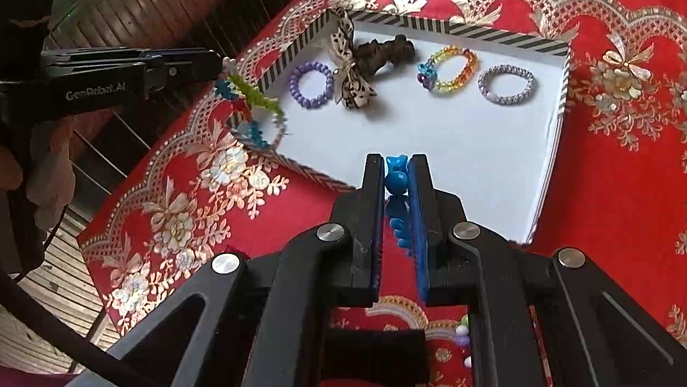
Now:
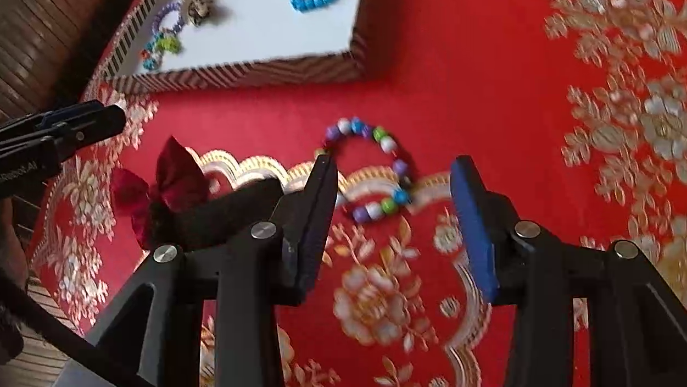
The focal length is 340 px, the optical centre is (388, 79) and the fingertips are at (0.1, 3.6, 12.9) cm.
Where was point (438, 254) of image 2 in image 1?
out of view
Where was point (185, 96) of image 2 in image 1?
[325, 192]
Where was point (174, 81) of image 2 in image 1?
[321, 178]
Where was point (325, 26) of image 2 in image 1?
[502, 181]
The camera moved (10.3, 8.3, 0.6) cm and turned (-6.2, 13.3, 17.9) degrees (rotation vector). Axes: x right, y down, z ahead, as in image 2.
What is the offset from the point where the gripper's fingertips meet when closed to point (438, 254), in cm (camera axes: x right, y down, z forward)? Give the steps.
Same point in image 1: out of view, so can't triangulate
Depth ≈ 17.9 cm
Right of the camera ≈ 2.9 cm
Down from the camera ≈ 10.3 cm
Offset = (right, down, depth) - fingertips = (2.9, 10.3, 17.9) - (0.1, 3.6, 12.9) = (2.8, 6.7, 5.0) cm
Between the fingers? no
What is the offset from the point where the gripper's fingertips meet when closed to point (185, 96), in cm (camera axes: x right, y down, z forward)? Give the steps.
Same point in image 1: (325, 192)
Lens distortion: too large to triangulate
Depth ≈ 29.9 cm
Right of the camera ≈ -20.5 cm
Down from the camera ≈ 1.7 cm
Offset = (right, down, depth) - fingertips = (-20.5, 1.7, 29.9) - (0.1, 3.6, 12.9) = (-20.6, -1.9, 17.0) cm
Between the fingers? no
